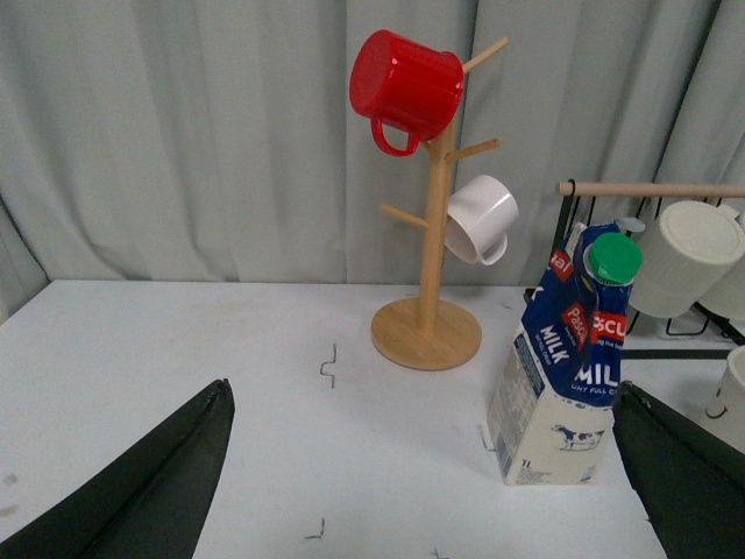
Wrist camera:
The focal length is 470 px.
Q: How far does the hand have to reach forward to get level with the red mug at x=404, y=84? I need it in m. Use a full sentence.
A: To be level with the red mug at x=404, y=84, the gripper must still advance 0.293 meters.
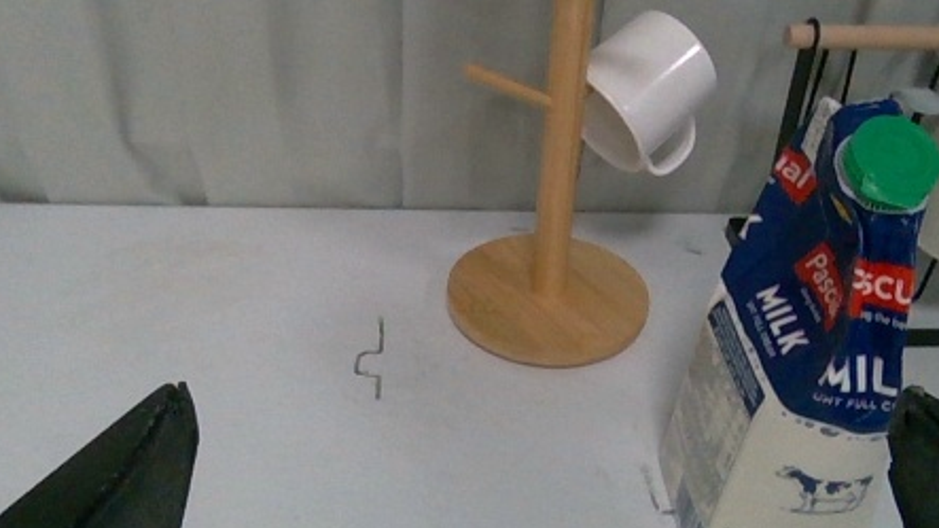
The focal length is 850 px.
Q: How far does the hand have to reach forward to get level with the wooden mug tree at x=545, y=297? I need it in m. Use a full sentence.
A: To be level with the wooden mug tree at x=545, y=297, the gripper must still advance 0.344 meters.
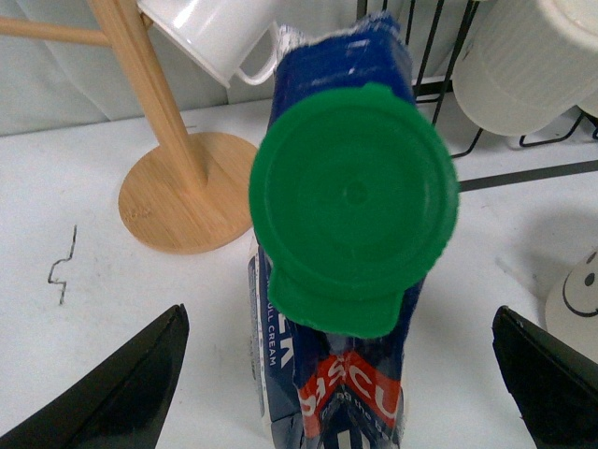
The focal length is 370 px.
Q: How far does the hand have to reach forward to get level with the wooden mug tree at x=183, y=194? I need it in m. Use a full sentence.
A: To be level with the wooden mug tree at x=183, y=194, the gripper must still advance 0.197 meters.
